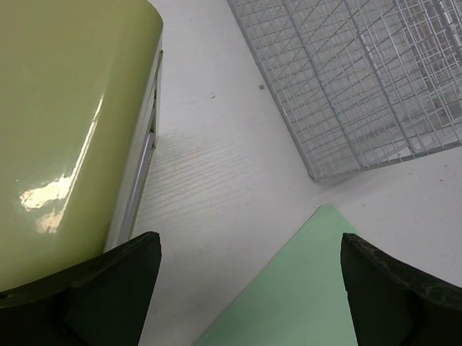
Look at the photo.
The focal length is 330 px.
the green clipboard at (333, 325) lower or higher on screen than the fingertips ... Lower.
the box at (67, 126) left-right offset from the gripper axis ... Left: 0.063 m.
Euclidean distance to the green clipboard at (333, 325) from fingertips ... 0.265 m.
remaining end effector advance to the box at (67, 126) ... 0.012 m.
